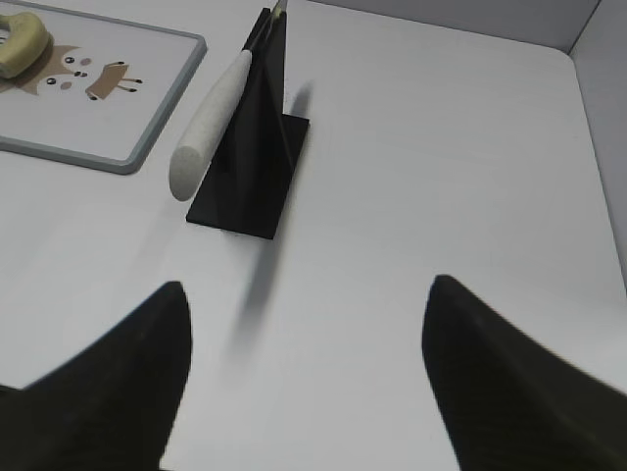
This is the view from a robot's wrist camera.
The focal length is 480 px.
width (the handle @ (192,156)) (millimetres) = 21
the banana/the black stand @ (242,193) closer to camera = black stand
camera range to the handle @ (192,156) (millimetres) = 265
